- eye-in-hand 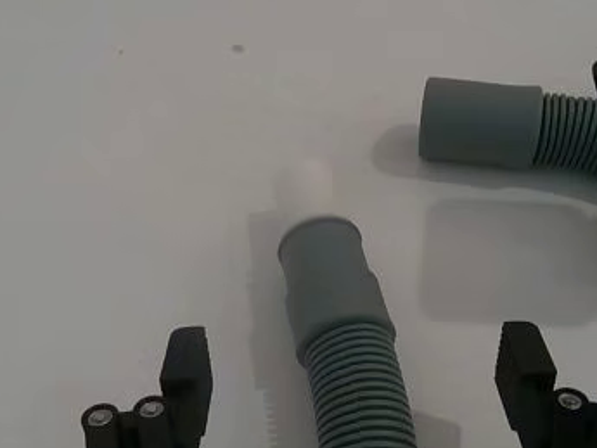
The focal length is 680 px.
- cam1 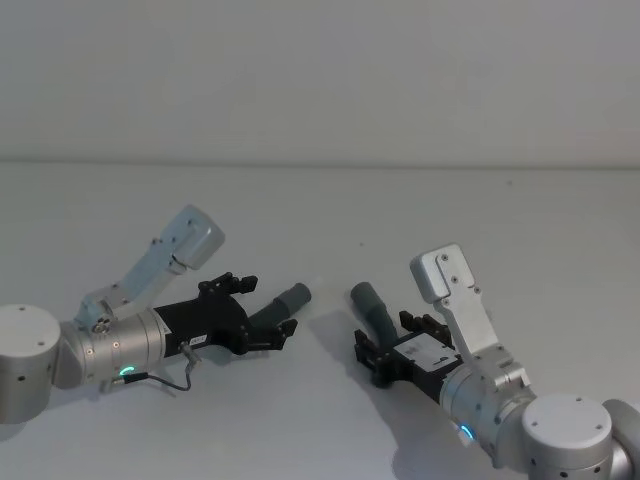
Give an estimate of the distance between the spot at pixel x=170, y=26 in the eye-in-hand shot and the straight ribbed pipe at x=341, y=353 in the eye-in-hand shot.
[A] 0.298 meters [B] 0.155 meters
B
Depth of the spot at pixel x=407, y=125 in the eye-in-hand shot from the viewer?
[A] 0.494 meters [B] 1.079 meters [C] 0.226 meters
C
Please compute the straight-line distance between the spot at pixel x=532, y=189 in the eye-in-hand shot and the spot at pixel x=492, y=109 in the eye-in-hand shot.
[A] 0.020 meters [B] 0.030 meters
B
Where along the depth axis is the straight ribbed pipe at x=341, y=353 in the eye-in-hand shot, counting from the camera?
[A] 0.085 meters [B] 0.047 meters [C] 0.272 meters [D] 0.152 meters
D
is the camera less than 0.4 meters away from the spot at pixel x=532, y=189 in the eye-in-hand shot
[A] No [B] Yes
B
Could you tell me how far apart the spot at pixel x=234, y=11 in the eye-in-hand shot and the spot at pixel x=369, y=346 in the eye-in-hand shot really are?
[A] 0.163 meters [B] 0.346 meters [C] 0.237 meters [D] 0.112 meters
A
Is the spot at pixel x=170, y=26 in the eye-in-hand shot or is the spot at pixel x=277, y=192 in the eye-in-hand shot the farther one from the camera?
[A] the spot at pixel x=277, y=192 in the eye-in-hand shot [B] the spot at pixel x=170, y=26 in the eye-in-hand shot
B
